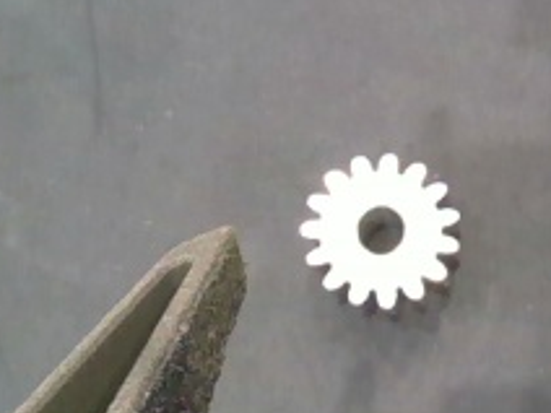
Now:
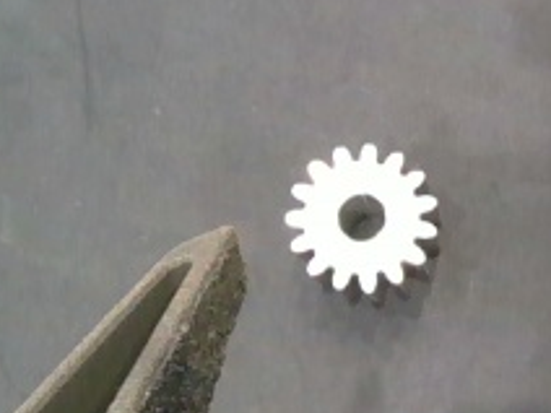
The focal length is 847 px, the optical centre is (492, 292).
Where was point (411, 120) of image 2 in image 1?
[430, 128]
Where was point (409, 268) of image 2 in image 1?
[429, 284]
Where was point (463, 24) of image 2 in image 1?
[485, 29]
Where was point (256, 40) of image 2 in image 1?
[271, 41]
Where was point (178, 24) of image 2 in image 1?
[190, 23]
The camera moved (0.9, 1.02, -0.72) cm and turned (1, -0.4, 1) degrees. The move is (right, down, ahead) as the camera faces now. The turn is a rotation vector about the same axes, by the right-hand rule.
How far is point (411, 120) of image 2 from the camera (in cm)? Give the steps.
In image 1: (430, 128)
Lens distortion: small
Without the rotation = (430, 128) rotated by (-1, 0.4, -1) degrees = (433, 144)
Parallax in y = 144 − 120 = 24 px
Pixels from centre = 144 − 292 = -148 px
Depth = (focal length × move down − pixels from centre × move ahead) ÷ parallax = (847 × 1.02 − (-148) × (-0.72)) ÷ 24 = (863.94 − 106.56) ÷ 24 = 757.38 ÷ 24 = 31.6 cm
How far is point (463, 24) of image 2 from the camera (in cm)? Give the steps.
In image 1: (485, 29)
Lens distortion: small
Without the rotation = (485, 29) rotated by (-1, 0.4, -1) degrees = (486, 45)
Parallax in x = 486 − 463 = 23 px
Pixels from centre = 486 − 492 = -6 px
Depth = (focal length × move right − pixels from centre × move ahead) ÷ parallax = (847 × 0.9 − (-6) × (-0.72)) ÷ 23 = (762.3 − 4.32) ÷ 23 = 757.98 ÷ 23 = 33.0 cm
